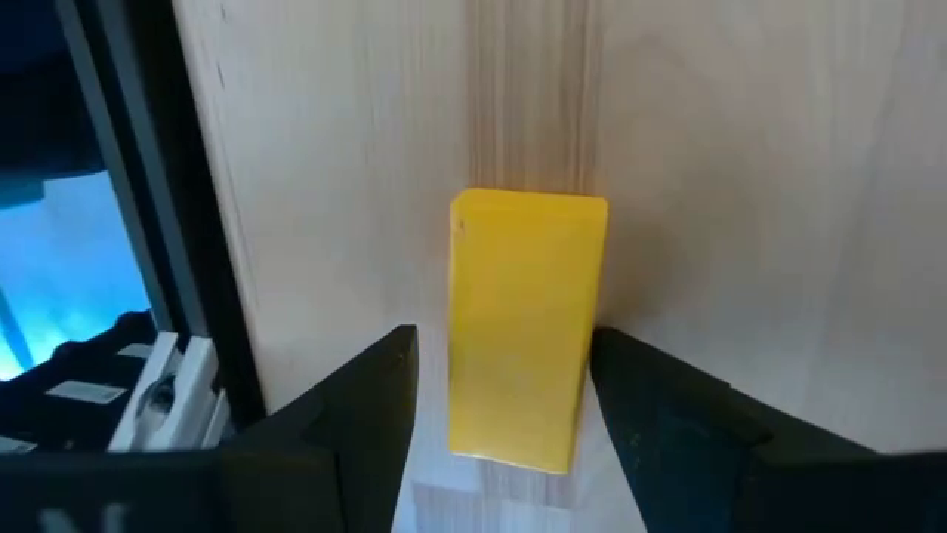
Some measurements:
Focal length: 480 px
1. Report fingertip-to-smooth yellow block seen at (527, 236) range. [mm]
32 millimetres
